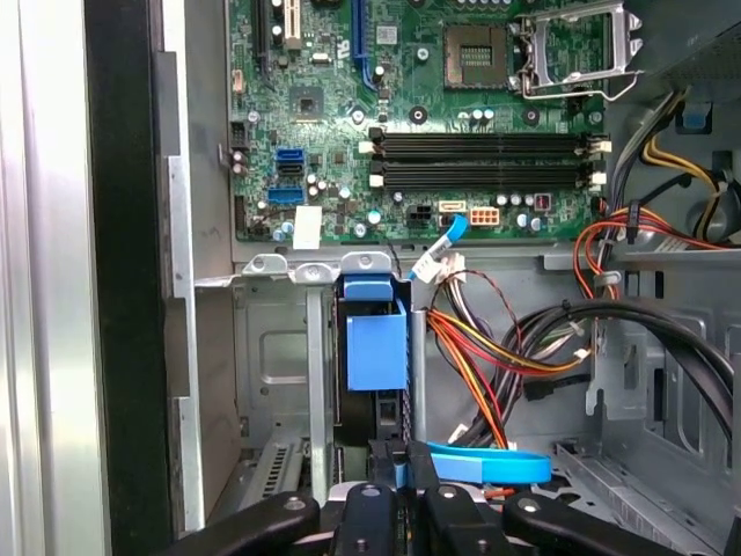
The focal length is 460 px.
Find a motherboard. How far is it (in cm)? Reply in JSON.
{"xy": [382, 112], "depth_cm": 29.6}
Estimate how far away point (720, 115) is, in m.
0.32
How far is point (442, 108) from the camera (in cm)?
29.8
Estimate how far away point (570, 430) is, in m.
0.33
